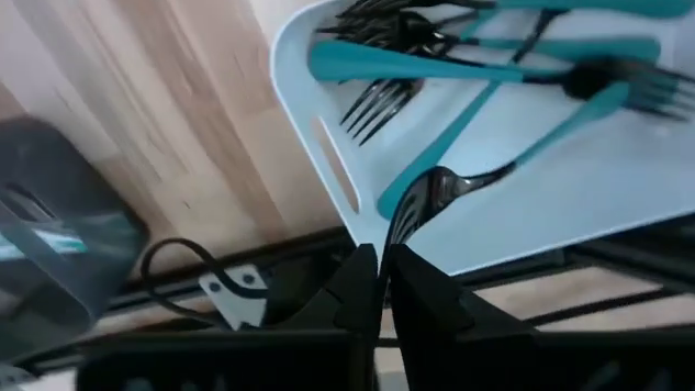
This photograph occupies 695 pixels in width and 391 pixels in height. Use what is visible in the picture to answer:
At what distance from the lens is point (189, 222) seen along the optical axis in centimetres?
28.2

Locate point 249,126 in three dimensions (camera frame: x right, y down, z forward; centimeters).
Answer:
(-6.5, -4.6, 23.9)

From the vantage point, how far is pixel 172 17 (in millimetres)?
208

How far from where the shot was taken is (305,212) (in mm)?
271

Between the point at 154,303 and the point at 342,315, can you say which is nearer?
the point at 342,315

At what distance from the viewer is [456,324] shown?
0.06m

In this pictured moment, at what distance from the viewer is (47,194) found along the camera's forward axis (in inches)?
9.08

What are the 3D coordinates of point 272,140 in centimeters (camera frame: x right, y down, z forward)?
(-5.1, -3.8, 24.3)

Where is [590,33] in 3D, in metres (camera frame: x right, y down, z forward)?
(0.131, -0.088, 0.190)

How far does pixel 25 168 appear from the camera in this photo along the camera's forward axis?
0.735 ft

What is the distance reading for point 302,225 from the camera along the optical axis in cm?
27.7

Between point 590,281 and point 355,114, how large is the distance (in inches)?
7.97

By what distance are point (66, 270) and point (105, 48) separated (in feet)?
0.47

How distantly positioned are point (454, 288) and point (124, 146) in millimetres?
258

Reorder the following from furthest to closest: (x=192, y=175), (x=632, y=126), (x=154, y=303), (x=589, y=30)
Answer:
1. (x=154, y=303)
2. (x=192, y=175)
3. (x=632, y=126)
4. (x=589, y=30)

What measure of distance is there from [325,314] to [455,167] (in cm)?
19.2

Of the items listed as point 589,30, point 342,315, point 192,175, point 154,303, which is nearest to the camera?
point 342,315

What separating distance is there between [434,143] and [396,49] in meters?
0.07

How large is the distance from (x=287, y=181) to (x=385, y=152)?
7.5cm

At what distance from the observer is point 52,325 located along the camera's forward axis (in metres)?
0.27

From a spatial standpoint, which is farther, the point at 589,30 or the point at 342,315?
the point at 589,30

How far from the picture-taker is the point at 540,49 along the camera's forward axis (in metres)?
0.20

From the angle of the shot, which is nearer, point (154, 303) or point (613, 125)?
point (613, 125)
